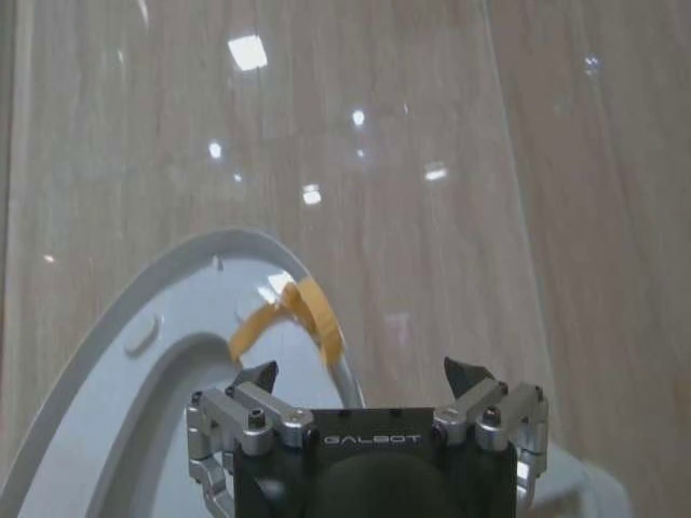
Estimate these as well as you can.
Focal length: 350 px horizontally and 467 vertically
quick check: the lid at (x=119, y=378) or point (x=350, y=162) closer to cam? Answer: the lid at (x=119, y=378)
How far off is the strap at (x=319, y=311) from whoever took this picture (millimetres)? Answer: 328 millimetres
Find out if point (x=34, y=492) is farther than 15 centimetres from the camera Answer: yes
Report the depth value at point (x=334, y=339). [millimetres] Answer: 324 millimetres
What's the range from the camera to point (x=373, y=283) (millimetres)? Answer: 650 millimetres
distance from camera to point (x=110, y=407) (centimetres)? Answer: 36.3 centimetres
